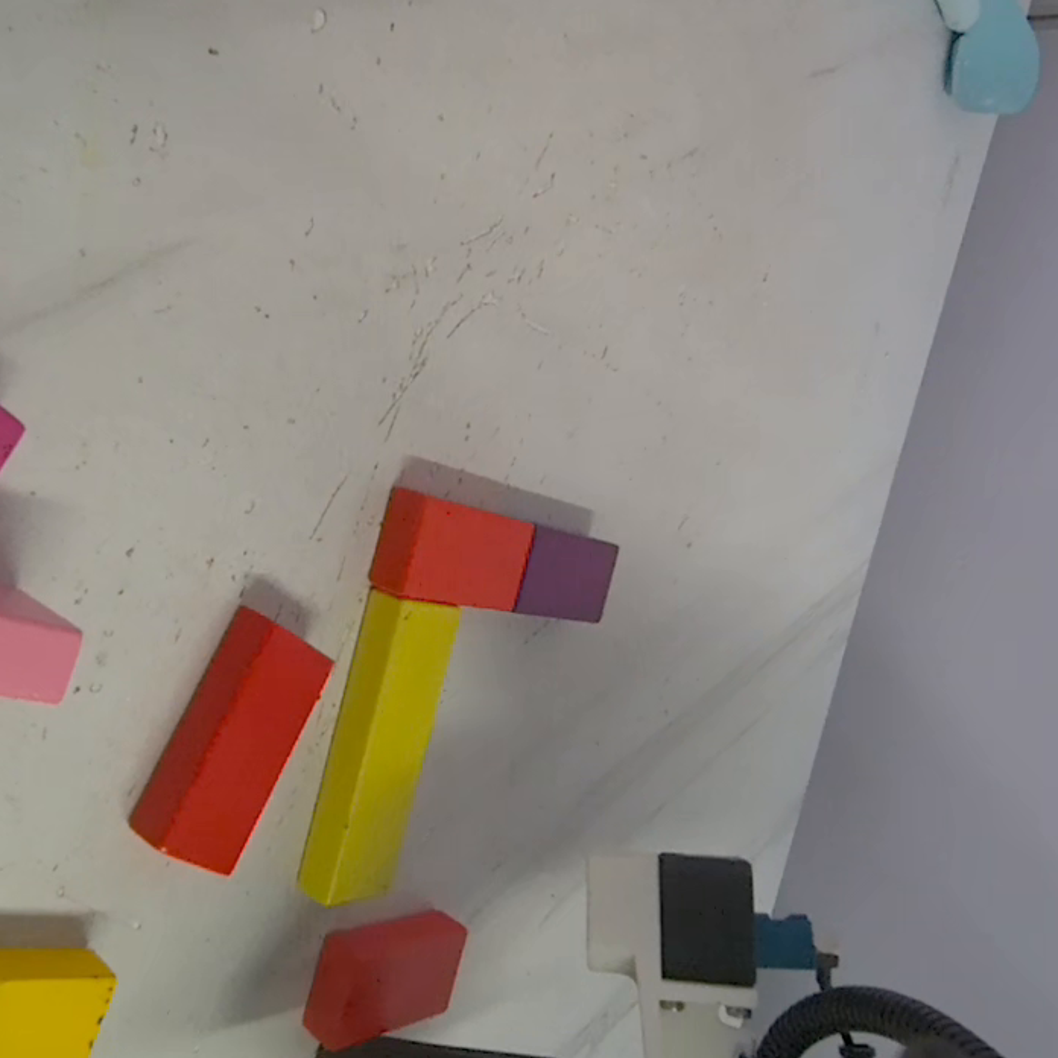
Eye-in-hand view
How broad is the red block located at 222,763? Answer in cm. 3.1
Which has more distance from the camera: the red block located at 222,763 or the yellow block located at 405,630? yellow block
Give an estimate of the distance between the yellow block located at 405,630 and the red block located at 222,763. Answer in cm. 7.0
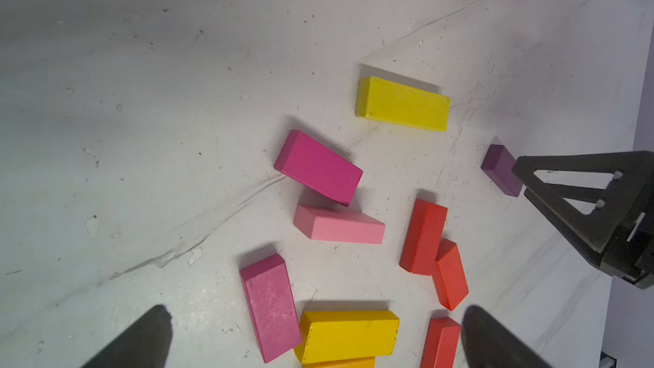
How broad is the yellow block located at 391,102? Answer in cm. 2.9
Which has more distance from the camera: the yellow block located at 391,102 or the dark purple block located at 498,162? dark purple block
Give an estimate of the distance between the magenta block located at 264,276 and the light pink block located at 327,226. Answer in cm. 5.1
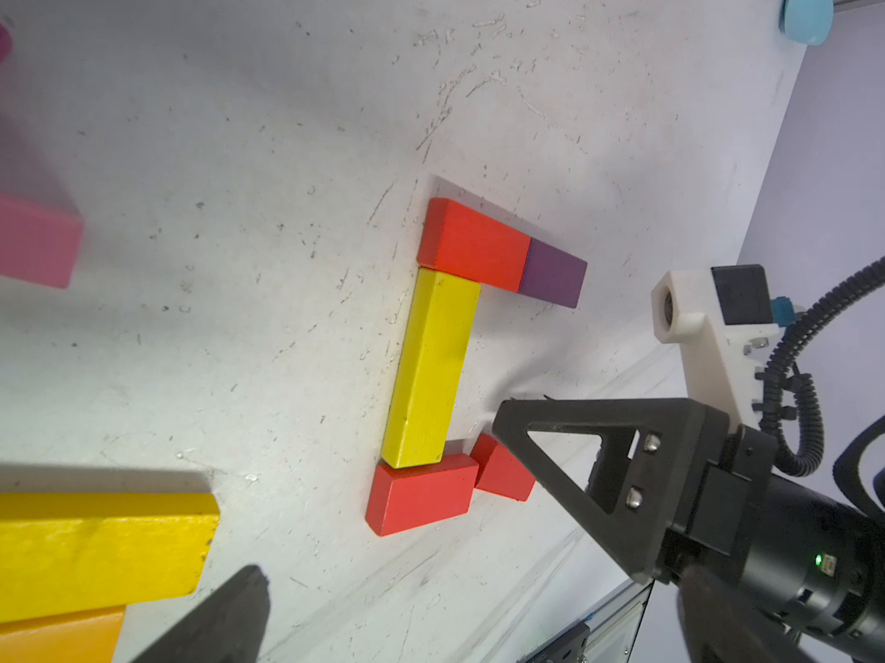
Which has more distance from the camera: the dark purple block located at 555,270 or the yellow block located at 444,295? dark purple block
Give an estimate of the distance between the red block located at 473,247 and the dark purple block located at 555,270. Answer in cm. 6.8
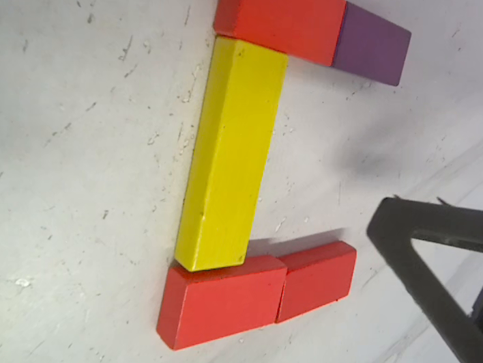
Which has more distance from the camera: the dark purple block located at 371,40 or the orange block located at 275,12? dark purple block
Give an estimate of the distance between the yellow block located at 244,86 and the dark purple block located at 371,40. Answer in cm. 8.2
